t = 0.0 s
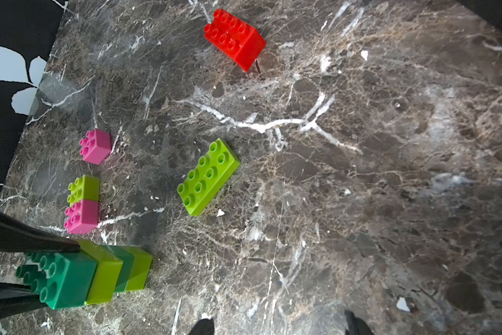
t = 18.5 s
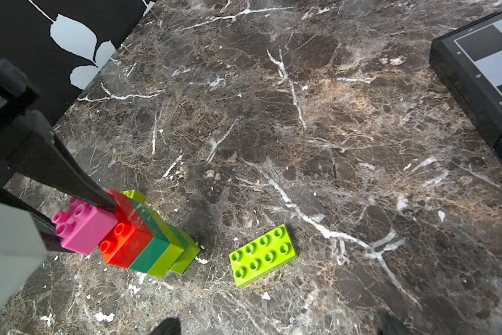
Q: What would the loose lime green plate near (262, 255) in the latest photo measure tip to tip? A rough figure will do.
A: approximately 6 cm
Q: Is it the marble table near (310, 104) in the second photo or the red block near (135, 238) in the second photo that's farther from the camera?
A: the marble table
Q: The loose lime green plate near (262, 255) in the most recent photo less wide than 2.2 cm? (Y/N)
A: N
